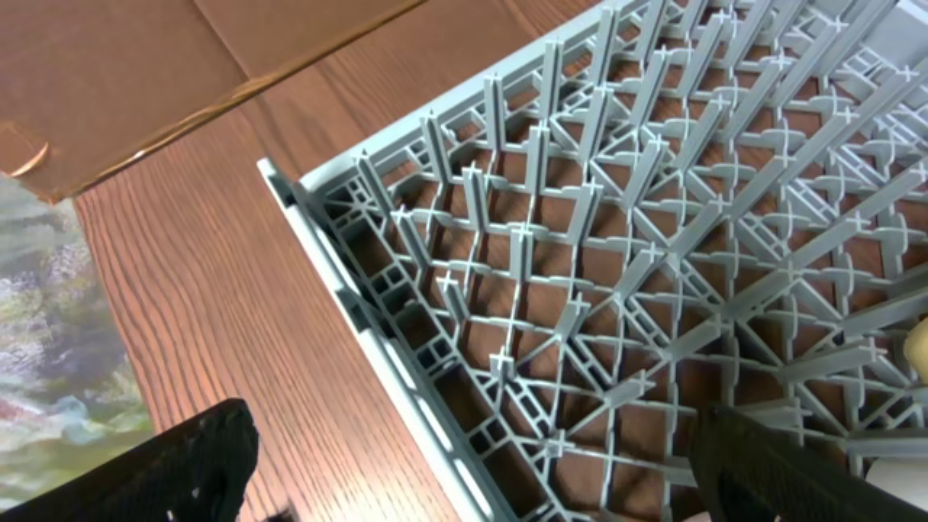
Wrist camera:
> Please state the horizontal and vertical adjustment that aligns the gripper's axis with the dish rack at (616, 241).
right: 112mm, then down: 70mm
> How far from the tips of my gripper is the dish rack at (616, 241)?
287mm
